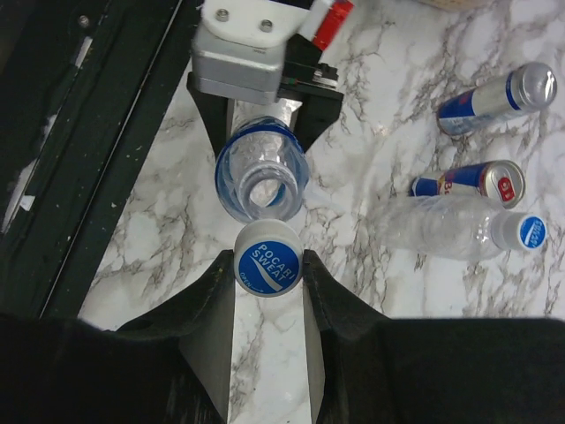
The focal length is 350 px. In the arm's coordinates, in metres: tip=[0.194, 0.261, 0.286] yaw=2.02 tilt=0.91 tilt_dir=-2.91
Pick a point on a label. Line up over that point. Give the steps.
Label: at (269, 265)
Spot straight below the gripper: (270, 259)
Gap right in the image ≈ -0.002 m
Gap up in the image ≈ -0.001 m
Image right, in the arm's axes = (cos(yaw), sin(yaw)) = (cos(2.02), sin(2.02)) = (-0.434, 0.901)
Image up, in the arm's axes = (-sin(yaw), cos(yaw)) = (-0.901, -0.434)
Move = gap right × image right + gap up × image up = -0.002 × (-0.434, 0.901) + (-0.001) × (-0.901, -0.434) = (0.002, -0.001) m
New position = tip + move = (0.194, 0.261) + (0.002, -0.001) = (0.196, 0.260) m
Distance to move = √(0.002² + (-0.001)²) = 0.002 m
Lined up before the move (within 0.02 m)? 0.002 < 0.02, so yes
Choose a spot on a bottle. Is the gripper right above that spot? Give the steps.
Bottle: at (471, 229)
Spot straight below the gripper: (270, 259)
Gap right in the image ≈ 0.198 m
Gap up in the image ≈ 0.006 m
Image right, in the arm's axes = (cos(yaw), sin(yaw)) = (cos(2.02), sin(2.02)) = (-0.434, 0.901)
Image up, in the arm's axes = (-sin(yaw), cos(yaw)) = (-0.901, -0.434)
Move = gap right × image right + gap up × image up = 0.198 × (-0.434, 0.901) + 0.006 × (-0.901, -0.434) = (-0.091, 0.176) m
New position = tip + move = (0.194, 0.261) + (-0.091, 0.176) = (0.103, 0.437) m
Distance to move = √((-0.091)² + 0.176²) = 0.198 m
Lined up (within 0.02 m)? 0.198 ≥ 0.02, so no
